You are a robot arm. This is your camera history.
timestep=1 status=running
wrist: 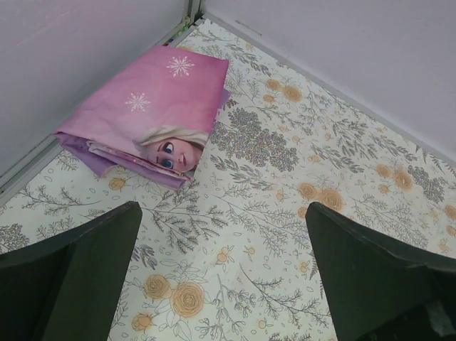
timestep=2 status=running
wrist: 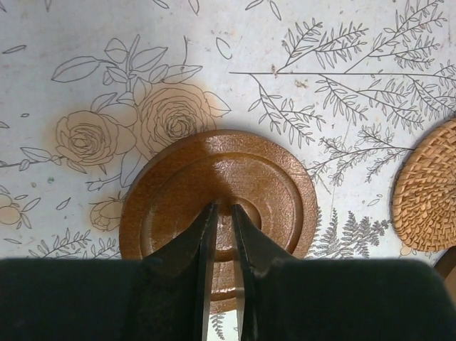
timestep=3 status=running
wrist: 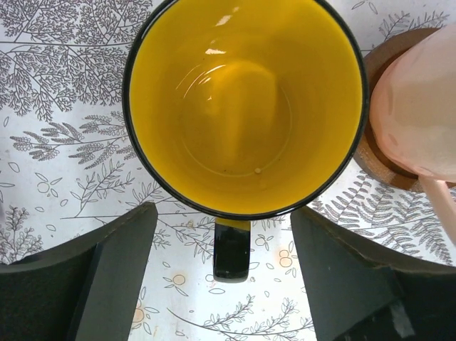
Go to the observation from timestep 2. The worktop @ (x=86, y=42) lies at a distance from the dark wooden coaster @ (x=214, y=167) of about 77 mm.
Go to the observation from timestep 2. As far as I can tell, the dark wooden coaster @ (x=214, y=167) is 138 mm from the camera.
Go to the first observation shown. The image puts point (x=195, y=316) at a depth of 321 mm.
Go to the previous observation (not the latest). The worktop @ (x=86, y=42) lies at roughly 114 mm from the camera.
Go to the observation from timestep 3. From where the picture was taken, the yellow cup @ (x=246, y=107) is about 168 mm away.
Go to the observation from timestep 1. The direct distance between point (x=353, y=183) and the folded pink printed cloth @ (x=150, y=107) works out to 353 mm.
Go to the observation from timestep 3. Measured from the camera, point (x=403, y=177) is 185 mm away.
